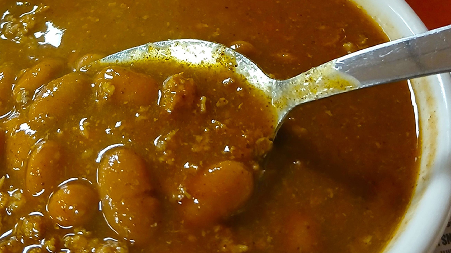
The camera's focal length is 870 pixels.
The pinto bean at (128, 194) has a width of 0.9 cm.
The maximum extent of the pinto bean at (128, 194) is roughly 1.6 cm.
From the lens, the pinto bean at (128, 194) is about 14.1 cm away.
